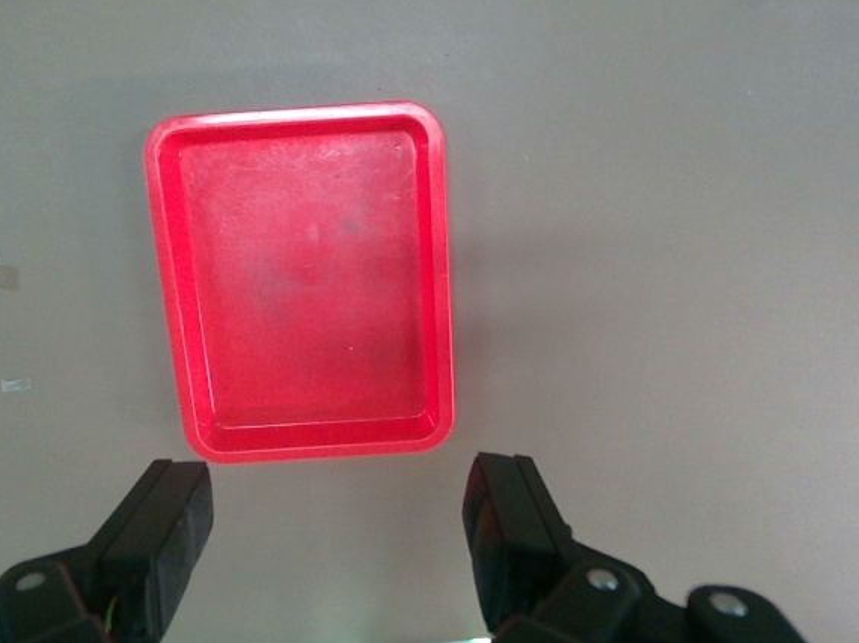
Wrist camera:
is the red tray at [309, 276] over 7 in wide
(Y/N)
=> Y
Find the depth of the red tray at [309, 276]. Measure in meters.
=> Approximately 0.562 m.
